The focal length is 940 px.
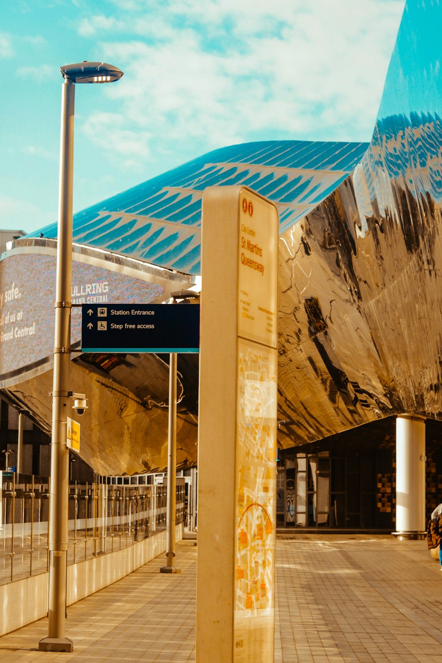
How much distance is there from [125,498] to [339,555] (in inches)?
363

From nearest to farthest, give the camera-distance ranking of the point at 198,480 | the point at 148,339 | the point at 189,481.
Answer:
the point at 198,480, the point at 148,339, the point at 189,481

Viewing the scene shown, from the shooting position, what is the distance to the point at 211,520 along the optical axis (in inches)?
197

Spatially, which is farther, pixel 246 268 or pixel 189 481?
pixel 189 481

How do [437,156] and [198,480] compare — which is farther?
[437,156]

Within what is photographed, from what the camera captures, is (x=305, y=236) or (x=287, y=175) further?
(x=287, y=175)

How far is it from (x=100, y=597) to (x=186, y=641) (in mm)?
5011

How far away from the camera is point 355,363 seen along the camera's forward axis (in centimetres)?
3251

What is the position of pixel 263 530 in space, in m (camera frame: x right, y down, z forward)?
(0.24, 1.13, 5.34)

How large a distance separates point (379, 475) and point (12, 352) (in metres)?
18.7

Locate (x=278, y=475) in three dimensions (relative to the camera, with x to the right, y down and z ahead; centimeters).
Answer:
(277, 688, 4499)

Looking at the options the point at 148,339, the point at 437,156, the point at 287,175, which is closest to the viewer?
the point at 148,339

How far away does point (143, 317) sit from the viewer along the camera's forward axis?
1022 centimetres

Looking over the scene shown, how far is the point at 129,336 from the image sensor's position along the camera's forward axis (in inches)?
410

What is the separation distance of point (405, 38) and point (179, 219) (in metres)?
20.6

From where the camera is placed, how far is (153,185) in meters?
45.5

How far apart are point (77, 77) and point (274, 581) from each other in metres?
8.23

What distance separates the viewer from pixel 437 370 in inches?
1029

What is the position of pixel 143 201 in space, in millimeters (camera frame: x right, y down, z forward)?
(-3565, -5957, 43116)

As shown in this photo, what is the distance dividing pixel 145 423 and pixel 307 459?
8272 mm

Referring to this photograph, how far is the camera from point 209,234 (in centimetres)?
517

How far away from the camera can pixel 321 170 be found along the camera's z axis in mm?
40930

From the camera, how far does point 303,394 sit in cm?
3706
